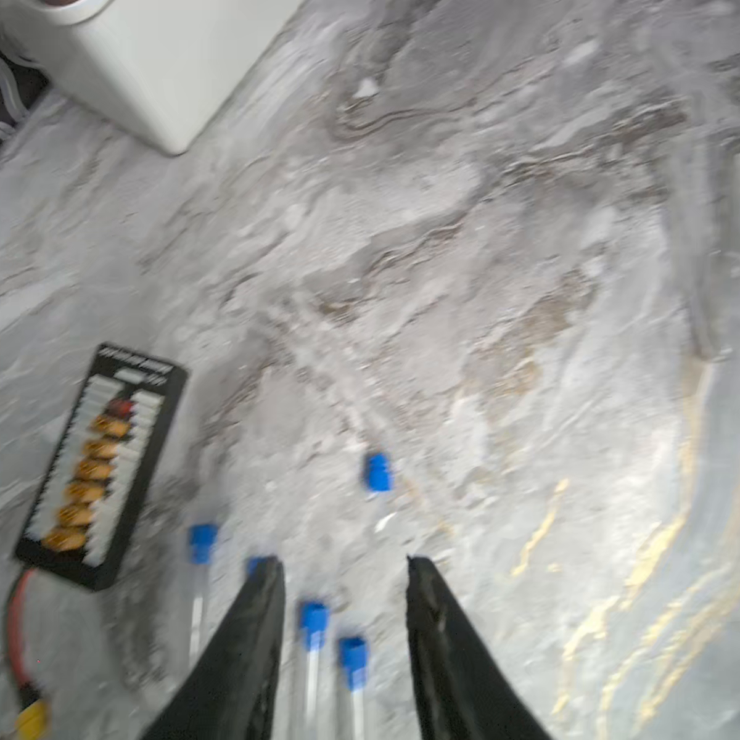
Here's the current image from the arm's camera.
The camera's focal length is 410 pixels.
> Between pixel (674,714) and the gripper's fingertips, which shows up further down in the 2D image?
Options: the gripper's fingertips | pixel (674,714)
pixel (674,714)
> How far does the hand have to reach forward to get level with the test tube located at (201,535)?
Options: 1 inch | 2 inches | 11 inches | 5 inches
5 inches
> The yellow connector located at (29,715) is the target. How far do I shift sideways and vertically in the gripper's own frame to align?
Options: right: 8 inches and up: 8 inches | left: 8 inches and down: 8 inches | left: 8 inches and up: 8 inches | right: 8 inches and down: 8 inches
left: 8 inches and down: 8 inches
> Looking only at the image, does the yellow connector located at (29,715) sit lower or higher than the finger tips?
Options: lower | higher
lower
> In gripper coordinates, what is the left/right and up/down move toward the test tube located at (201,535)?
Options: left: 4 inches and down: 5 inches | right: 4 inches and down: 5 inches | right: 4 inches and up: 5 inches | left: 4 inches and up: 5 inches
left: 4 inches and down: 5 inches
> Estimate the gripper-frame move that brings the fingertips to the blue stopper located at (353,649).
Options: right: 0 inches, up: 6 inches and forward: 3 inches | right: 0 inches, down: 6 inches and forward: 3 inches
right: 0 inches, down: 6 inches and forward: 3 inches
